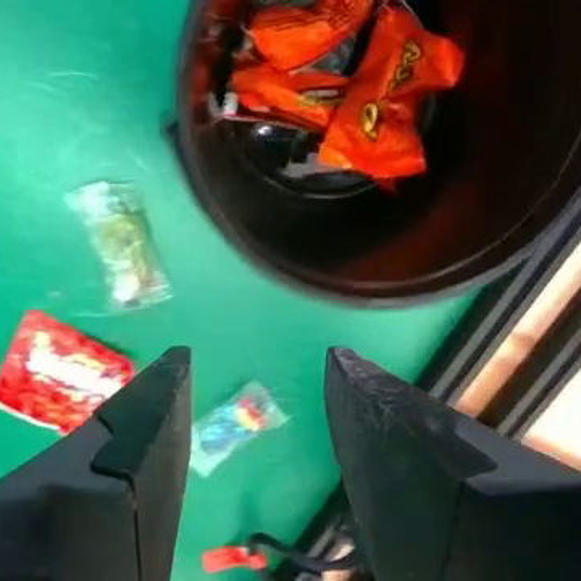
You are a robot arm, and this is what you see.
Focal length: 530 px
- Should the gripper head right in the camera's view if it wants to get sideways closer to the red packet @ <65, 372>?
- No.
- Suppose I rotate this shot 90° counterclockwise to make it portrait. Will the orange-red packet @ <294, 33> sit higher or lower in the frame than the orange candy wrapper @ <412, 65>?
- Lower.
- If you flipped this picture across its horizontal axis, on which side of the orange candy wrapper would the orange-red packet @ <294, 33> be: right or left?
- Left.
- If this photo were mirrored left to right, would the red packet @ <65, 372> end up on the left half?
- No.
